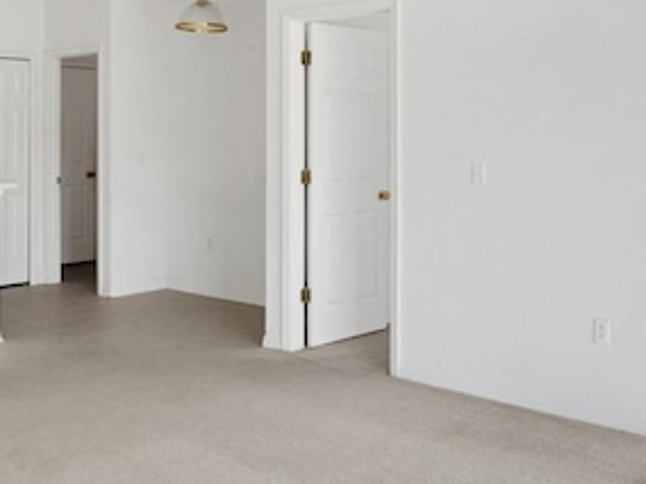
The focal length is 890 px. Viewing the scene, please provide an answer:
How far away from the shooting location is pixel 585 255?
4.25 meters

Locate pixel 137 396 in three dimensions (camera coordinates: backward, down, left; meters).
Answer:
(-4.66, 0.78, 0.95)

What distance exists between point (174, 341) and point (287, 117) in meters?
1.64

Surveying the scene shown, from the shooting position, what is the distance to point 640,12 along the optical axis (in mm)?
3946

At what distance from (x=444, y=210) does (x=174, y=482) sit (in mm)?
2002

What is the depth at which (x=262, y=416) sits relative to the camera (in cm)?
436

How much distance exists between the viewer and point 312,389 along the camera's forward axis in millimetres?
4813

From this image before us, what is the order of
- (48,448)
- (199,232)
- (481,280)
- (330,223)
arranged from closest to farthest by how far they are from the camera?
(48,448) → (481,280) → (330,223) → (199,232)

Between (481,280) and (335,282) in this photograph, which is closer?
(481,280)

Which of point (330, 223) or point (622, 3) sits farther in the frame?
point (330, 223)

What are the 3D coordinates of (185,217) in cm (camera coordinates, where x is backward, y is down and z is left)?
(-760, -22, 117)

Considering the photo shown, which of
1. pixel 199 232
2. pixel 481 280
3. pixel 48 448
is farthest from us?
pixel 199 232

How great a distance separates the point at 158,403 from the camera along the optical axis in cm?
455

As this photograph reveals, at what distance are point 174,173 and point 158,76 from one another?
844mm

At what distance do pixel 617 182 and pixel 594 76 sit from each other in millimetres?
502

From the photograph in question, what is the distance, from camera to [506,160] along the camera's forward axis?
4455 mm

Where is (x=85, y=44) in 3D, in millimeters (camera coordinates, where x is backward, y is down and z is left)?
(-7287, -1655, 1993)

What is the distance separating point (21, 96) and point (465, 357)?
4.83m

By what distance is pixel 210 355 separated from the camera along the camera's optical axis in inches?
216

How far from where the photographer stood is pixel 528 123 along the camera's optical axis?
171 inches

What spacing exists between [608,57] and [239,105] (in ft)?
12.0

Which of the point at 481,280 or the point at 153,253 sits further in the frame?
the point at 153,253

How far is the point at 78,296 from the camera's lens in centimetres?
738
